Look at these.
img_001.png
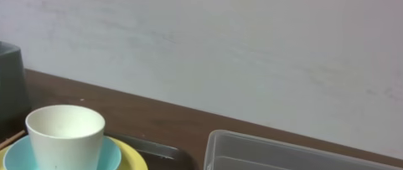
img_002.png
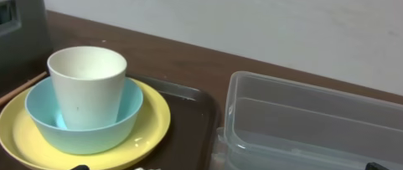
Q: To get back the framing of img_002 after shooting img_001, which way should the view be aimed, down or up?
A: down
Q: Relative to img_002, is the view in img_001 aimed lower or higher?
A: higher
